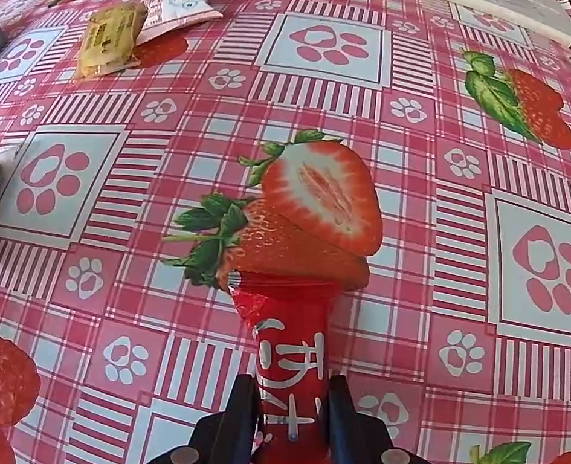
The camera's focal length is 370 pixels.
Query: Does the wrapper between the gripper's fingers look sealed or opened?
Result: It looks sealed
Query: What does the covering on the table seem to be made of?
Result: It seems to be made of smooth, slightly shiny plastic or vinyl.
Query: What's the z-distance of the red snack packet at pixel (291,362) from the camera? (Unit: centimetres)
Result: Close to 10.5 centimeters.
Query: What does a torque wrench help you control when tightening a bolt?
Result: How tightly it is turned
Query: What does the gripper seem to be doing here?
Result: Picking up or placing a small packet
